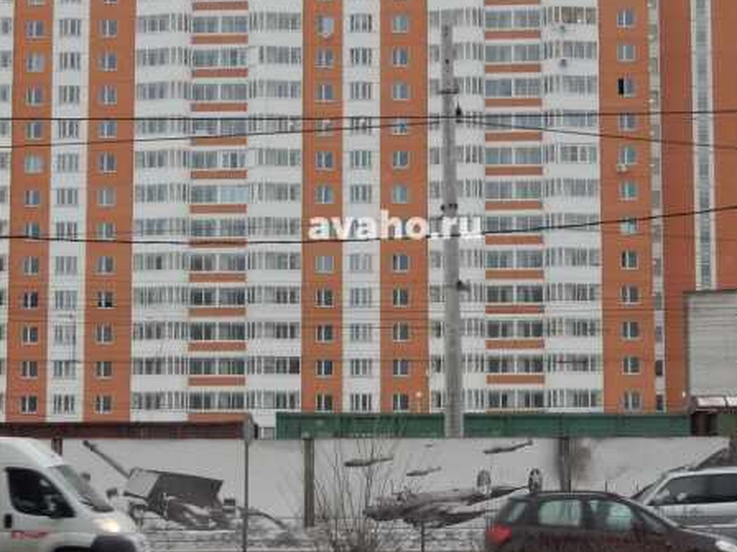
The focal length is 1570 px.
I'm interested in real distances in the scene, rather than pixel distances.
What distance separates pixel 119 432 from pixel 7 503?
26.9 meters

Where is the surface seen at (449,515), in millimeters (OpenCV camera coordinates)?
(1820, 5336, 35287)

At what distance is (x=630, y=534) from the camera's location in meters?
18.7

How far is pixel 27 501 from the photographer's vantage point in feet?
70.8

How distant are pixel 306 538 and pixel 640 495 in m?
8.00

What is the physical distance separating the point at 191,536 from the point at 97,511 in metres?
12.5

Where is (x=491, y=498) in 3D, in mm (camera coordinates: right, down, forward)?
(2811, 5102, 36201)

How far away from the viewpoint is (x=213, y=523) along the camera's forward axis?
35258 millimetres

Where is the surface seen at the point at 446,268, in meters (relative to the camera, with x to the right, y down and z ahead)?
(1.68, -0.16, 33.86)

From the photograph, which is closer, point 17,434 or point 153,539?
point 153,539

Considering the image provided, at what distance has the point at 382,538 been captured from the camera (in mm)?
17900

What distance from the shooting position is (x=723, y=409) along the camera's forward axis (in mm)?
40104

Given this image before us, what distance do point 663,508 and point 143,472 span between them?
1500 centimetres

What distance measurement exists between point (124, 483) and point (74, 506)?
49.0ft

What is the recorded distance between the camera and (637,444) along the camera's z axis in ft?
121

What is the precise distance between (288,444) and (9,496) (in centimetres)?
1498

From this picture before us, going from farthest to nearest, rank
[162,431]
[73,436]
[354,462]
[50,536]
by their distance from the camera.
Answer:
1. [162,431]
2. [73,436]
3. [354,462]
4. [50,536]

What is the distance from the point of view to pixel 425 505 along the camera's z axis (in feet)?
111

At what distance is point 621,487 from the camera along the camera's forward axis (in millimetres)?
36109

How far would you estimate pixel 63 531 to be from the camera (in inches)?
841

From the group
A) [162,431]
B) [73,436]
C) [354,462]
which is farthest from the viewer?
[162,431]

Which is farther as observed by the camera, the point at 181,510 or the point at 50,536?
the point at 181,510

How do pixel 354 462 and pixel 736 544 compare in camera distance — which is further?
pixel 354 462
